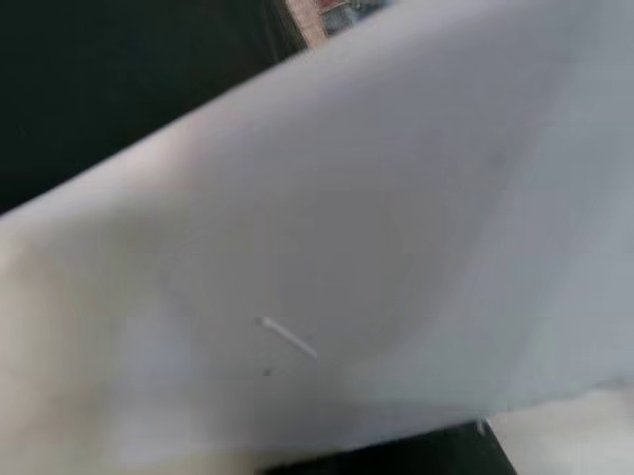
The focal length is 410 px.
Determine whether point 437,345 is positioned farther from the camera than point 358,115.
No.
Determine whether point 366,170 is positioned farther from the camera than point 583,280.
Yes.
Is point 394,308 in excess of 5 cm from the lens?
Yes.
need distance point 358,115 to point 437,345
Give it in centimeters. Roughly is fine.
6 cm.
How far does the camera sit from point 346,247 (centimeters)? Roughly is fine.
10 cm.
Find the depth of point 323,419. Give it in centimeters. Roughly is fine.
9 cm.
